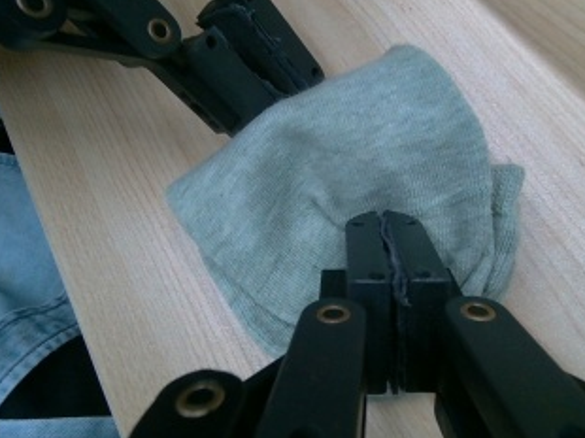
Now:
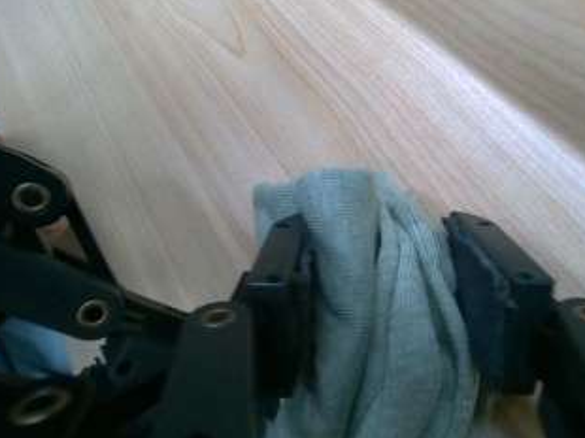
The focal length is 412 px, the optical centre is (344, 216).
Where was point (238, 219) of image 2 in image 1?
hidden
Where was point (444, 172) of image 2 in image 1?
[465, 93]
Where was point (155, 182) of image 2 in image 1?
hidden
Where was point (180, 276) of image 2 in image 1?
[188, 163]
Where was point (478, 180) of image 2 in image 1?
[494, 102]
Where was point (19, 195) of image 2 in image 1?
on the gripper
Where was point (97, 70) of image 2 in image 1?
out of view
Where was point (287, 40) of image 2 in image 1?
out of view
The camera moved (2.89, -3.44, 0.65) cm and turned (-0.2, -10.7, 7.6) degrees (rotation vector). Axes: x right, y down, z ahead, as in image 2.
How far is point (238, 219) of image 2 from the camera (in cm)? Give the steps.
In image 1: hidden, so can't triangulate
Estimated depth ≈ 14.1 cm
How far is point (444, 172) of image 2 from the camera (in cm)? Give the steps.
In image 1: (465, 93)
Lens distortion: small
Corrected for the turn = (465, 93) rotated by (0.2, 10.7, -7.6) degrees = (535, 61)
Parallax in y = 61 - 172 = -111 px
Pixels from centre = 61 - 216 = -155 px
Depth = (focal length * move down - pixels from centre * move ahead) / parallax = (412 * (-3.44) - (-155) * 0.65) / (-111) = (-1417.28 - (-100.75)) / (-111) = -1316.53 / (-111) = 11.9 cm
